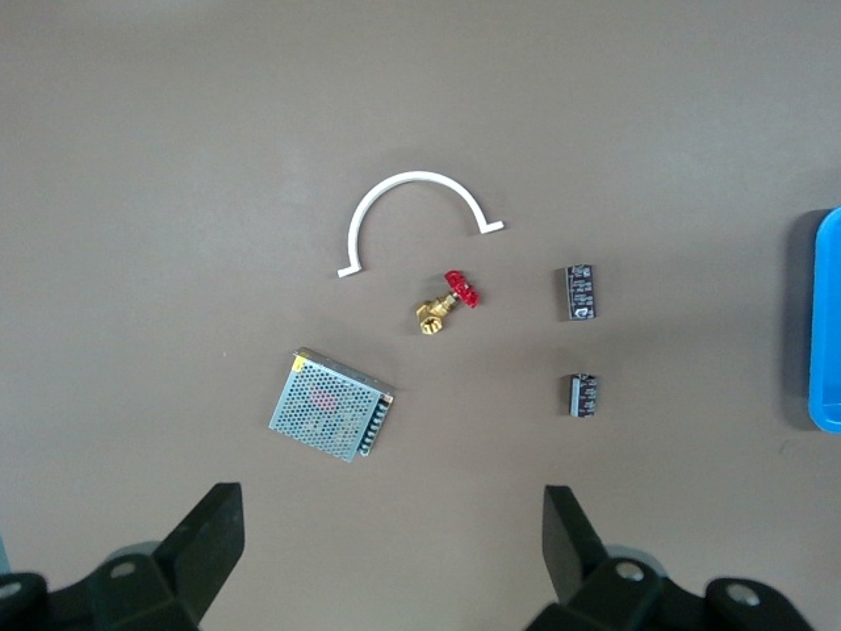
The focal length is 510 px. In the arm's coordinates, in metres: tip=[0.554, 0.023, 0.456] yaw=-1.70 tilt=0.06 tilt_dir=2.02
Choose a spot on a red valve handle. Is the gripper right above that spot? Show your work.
Red valve handle: at (463, 289)
Spot straight below the gripper: (434, 329)
Error right in the picture ≈ 0.033 m
Error up in the picture ≈ 0.047 m
Picture right, in the arm's axes = (cos(yaw), sin(yaw)) = (cos(-1.70), sin(-1.70)) = (-0.129, -0.992)
Picture up, in the arm's axes = (-sin(yaw), cos(yaw)) = (0.992, -0.129)
Move = error right * picture right + error up * picture up = 0.033 * (-0.129, -0.992) + 0.047 * (0.992, -0.129) = (0.042, -0.039) m
New position = tip + move = (0.554, 0.023) + (0.042, -0.039) = (0.596, -0.016) m
Length of the move = sqrt(0.042^2 + (-0.039)^2) = 0.057 m
Lined up (within 0.02 m)? 0.057 >= 0.02, so no
